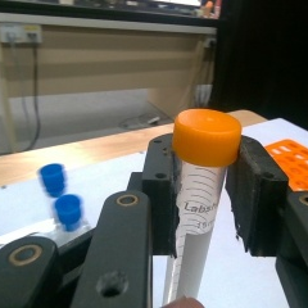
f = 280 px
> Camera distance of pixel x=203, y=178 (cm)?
9.5 cm
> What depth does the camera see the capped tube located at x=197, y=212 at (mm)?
102 mm
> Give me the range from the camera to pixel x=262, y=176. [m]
0.077 m
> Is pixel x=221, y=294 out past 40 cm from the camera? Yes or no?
no
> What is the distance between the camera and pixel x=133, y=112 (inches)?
88.4 in
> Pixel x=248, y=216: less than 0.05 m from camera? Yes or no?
no
